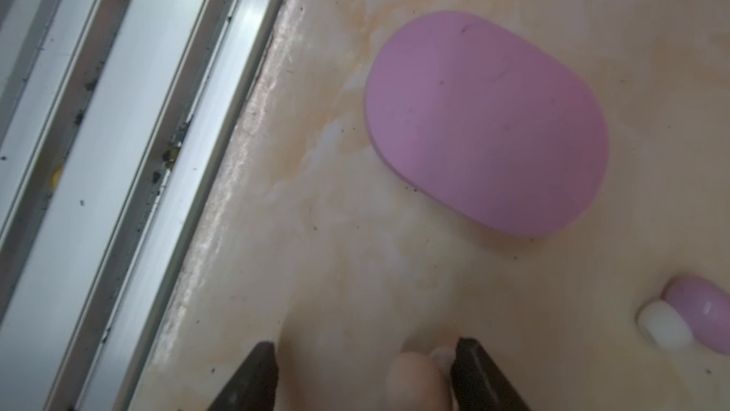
**Question:** need to line up on the loose lilac earbud at [704, 316], how much each way
Roughly is fine. Say it as you would aloud.
**Answer:** Right: nine centimetres / up: one centimetre

**Question:** Relative to my fingertips, how far to the side is the shut lilac case at [484, 121]? Roughly is fine. Say it as you would aloud.
**Answer:** Right: three centimetres

**Question:** For alignment with the pale pink earbud at [419, 390], is a rightward move of the end effector required?
**Answer:** Yes

